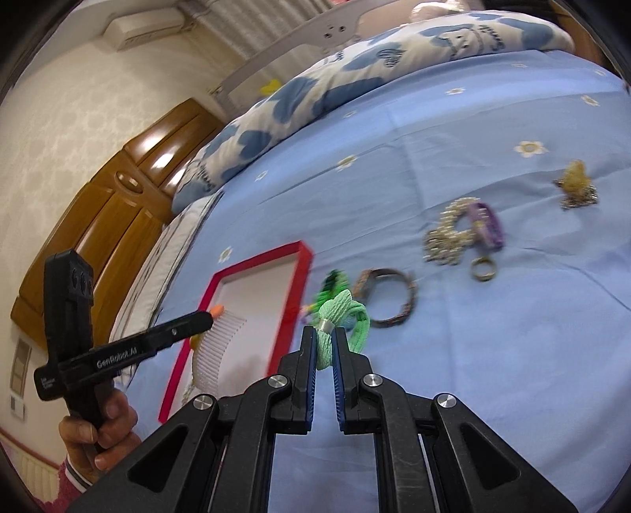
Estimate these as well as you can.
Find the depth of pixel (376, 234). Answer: Roughly 28.5 centimetres.
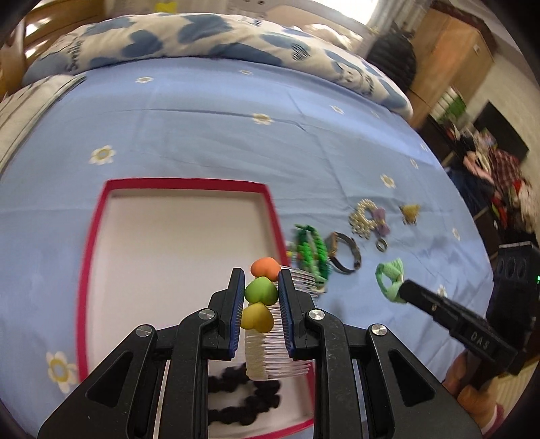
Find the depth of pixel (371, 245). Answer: Roughly 30.4 centimetres.
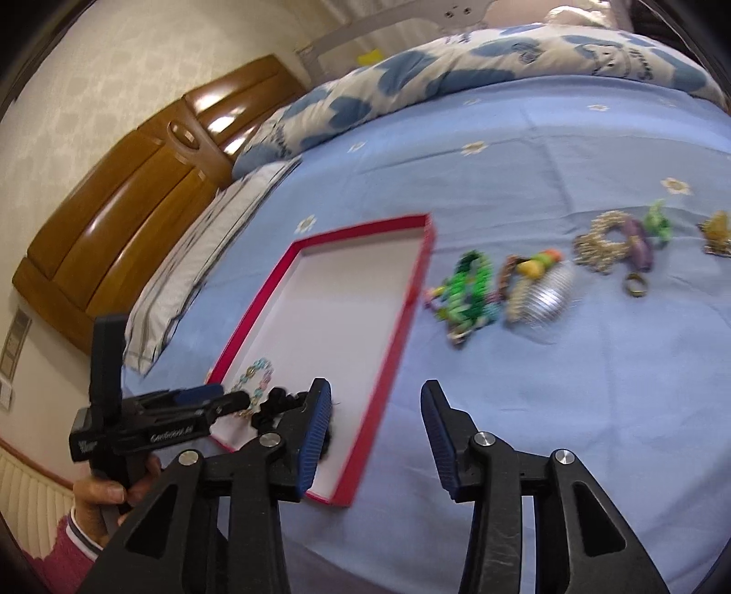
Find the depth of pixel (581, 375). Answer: Roughly 14.7 centimetres.
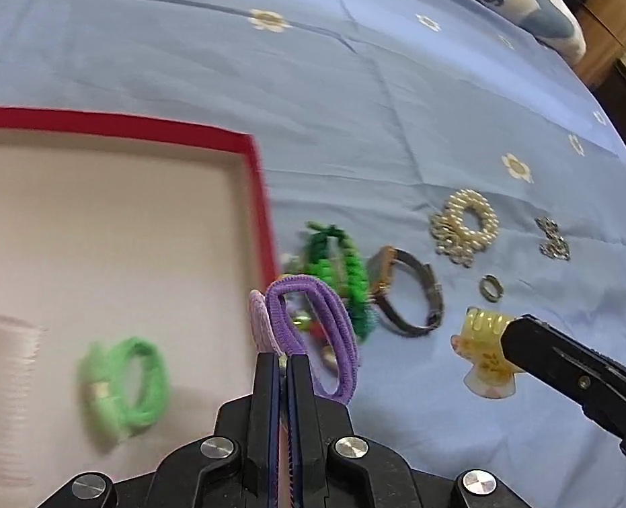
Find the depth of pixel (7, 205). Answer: Roughly 18.7 centimetres.
